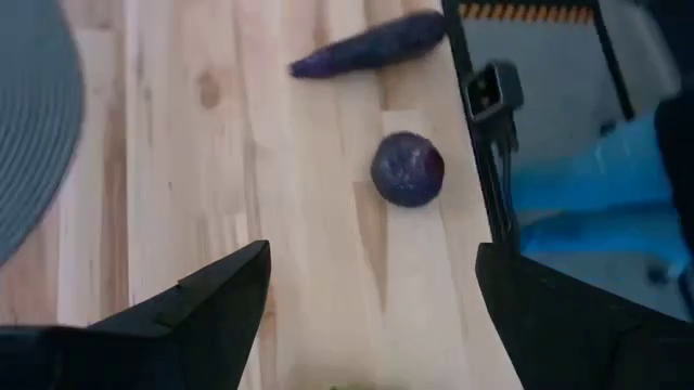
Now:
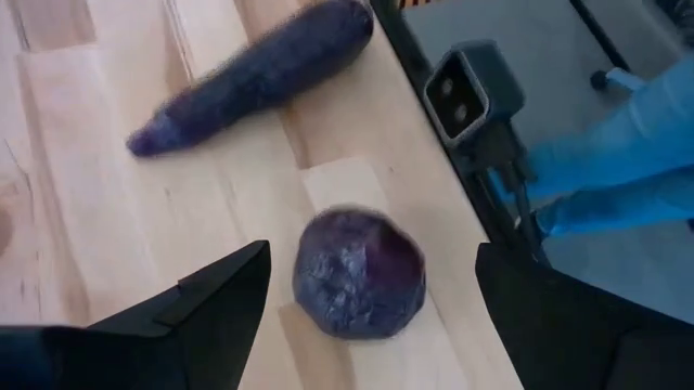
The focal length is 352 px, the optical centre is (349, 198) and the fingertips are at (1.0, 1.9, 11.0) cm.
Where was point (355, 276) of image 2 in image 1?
[412, 165]
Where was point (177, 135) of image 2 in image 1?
[320, 70]
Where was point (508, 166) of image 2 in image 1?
[503, 140]
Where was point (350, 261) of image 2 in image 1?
[411, 156]
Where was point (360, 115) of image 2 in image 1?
[422, 88]
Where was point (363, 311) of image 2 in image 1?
[411, 183]
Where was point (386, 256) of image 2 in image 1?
[430, 158]
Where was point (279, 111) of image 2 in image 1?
[376, 72]
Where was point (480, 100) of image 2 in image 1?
[498, 95]
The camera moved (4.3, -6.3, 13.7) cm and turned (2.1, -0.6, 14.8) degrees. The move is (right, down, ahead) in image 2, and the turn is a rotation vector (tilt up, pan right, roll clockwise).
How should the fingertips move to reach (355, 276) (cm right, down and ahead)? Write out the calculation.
In image 1: (412, 165)
Lens distortion: small
Corrected for the turn = (412, 165) rotated by (-2.1, 0.6, -14.8) degrees = (407, 162)
Disparity in y = 162 - 276 = -114 px
Pixels from centre = 162 - 198 = -36 px
Depth = (focal length × move down - pixels from centre × move ahead) / disparity = (352 × (-6.3) - (-36) × 13.7) / (-114) = (-2217.6 - (-493.2)) / (-114) = -1724.4 / (-114) = 15.1 cm
Right of the camera = (x - centre x) × depth / focal length = (355 - 349) × 15.1 / 352 = 0.3 cm
Down from the camera = (y - centre y) × depth / focal length = (276 - 198) × 15.1 / 352 = 3.3 cm
From the fingertips = (right, down, depth) - fingertips = (0.3, 3.3, 15.1) - (1.0, 1.9, 11.0) = (-0.7, 1.4, 4.1) cm
Between the fingers? no
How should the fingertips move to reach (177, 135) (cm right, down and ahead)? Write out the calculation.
In image 1: (320, 70)
Lens distortion: small
Corrected for the turn = (320, 70) rotated by (-2.1, 0.6, -14.8) degrees = (294, 95)
Disparity in x = 294 - 177 = 117 px
Pixels from centre = 294 - 349 = -55 px
Depth = (focal length × move right - pixels from centre × move ahead) / disparity = (352 × 4.3 - (-55) × 13.7) / 117 = (1513.6 - (-753.5)) / 117 = 2267.1 / 117 = 19.4 cm
Right of the camera = (x - centre x) × depth / focal length = (177 - 349) × 19.4 / 352 = -9.5 cm
Down from the camera = (y - centre y) × depth / focal length = (135 - 198) × 19.4 / 352 = -3.5 cm
From the fingertips = (right, down, depth) - fingertips = (-9.5, -3.5, 19.4) - (1.0, 1.9, 11.0) = (-10.5, -5.4, 8.4) cm
Between the fingers? no
